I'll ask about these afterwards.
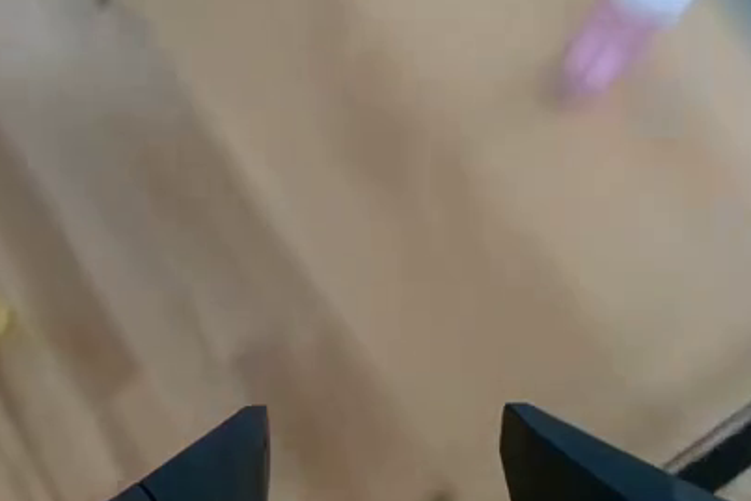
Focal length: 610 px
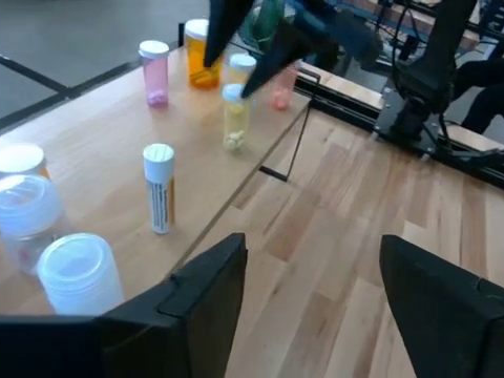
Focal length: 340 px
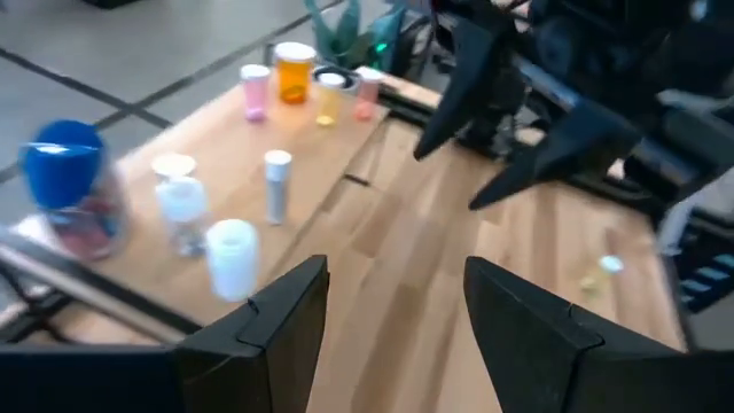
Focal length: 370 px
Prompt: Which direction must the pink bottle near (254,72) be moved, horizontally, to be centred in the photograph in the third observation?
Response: right

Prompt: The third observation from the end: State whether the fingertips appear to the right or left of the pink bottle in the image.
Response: left

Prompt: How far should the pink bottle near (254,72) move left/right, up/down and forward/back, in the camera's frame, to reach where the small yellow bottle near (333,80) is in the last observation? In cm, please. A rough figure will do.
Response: 9 to the right, then 0 down, then 2 forward

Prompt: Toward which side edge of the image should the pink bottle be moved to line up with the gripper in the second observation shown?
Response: right

